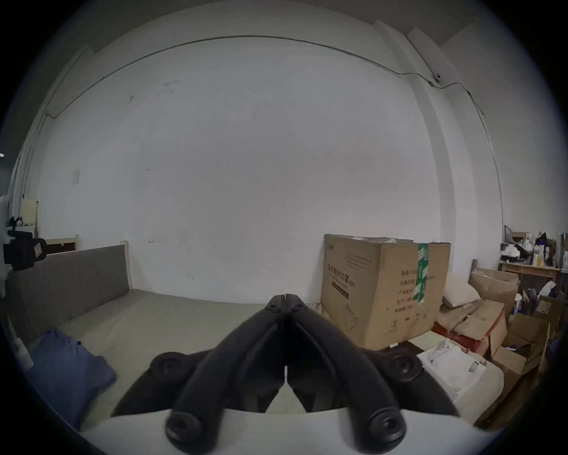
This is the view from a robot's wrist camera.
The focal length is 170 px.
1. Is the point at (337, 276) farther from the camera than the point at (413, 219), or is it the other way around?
point at (413, 219)
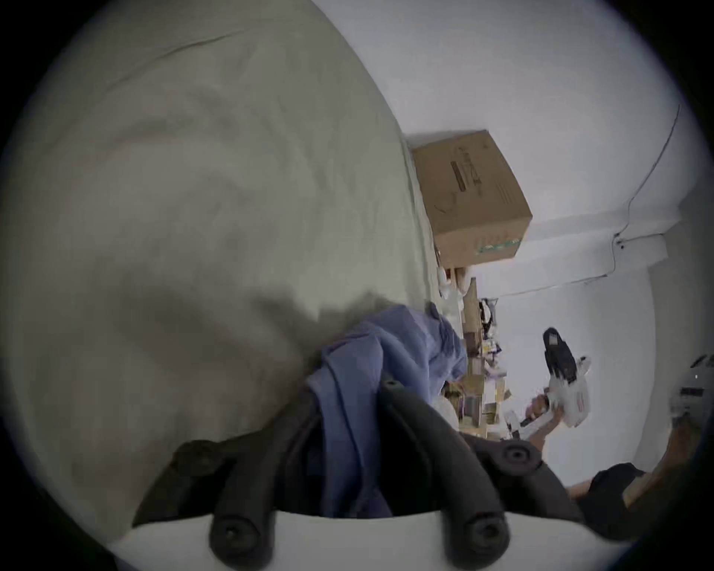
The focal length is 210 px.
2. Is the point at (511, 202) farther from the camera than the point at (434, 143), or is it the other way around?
point at (434, 143)
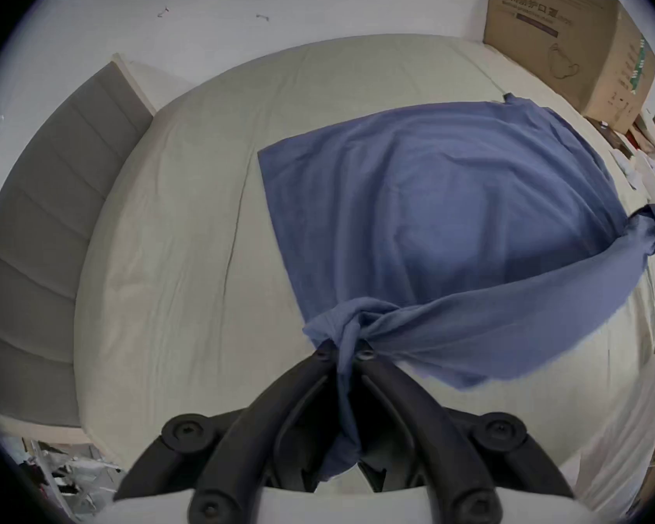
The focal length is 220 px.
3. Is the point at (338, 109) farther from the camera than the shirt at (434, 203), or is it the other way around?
point at (338, 109)
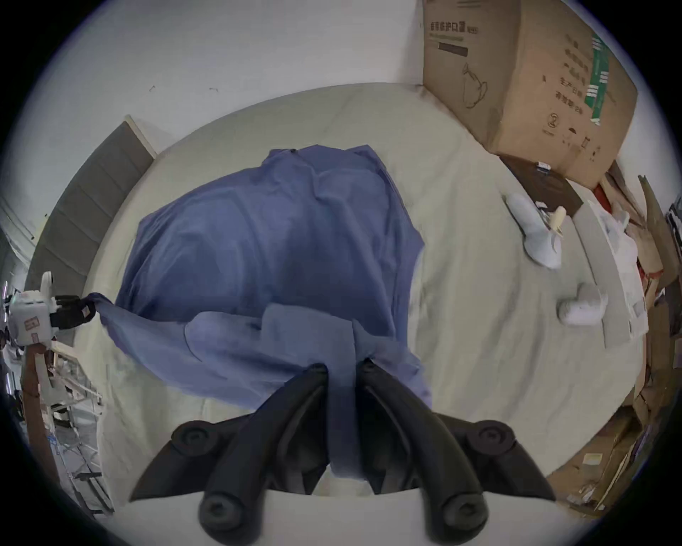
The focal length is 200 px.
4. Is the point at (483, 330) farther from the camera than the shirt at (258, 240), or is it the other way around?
shirt at (258, 240)
